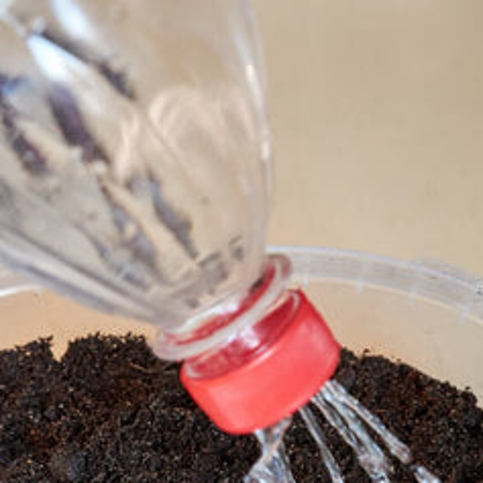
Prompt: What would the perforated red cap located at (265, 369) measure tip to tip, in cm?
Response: 3.0 cm

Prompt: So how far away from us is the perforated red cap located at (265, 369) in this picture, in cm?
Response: 38.0 cm

